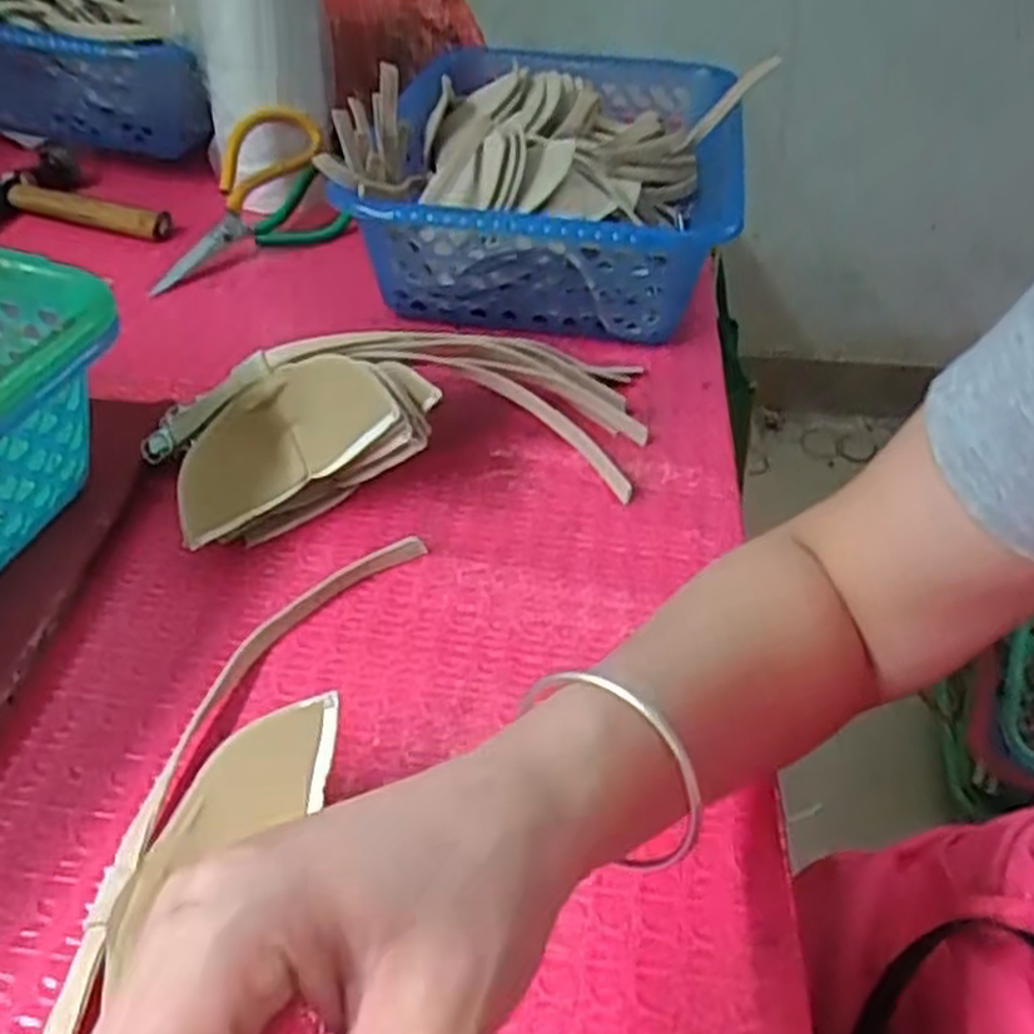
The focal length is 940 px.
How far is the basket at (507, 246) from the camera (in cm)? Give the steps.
Opposite edges: (325, 188), (745, 188)
Physical size ≈ 30.7 cm
Size in the image = 745 − 325 = 420 px
Depth = focal length × physical size ÷ size in the image = 940 × 30.7 ÷ 420 = 68.7 cm
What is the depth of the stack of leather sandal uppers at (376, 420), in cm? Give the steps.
Opposite edges: (143, 457), (626, 401)
Physical size ≈ 26.0 cm
Size in the image = √((626 − 143)² + (457 − 401)²) = 486 px
Depth = focal length × physical size ÷ size in the image = 940 × 26.0 ÷ 486 = 50.3 cm
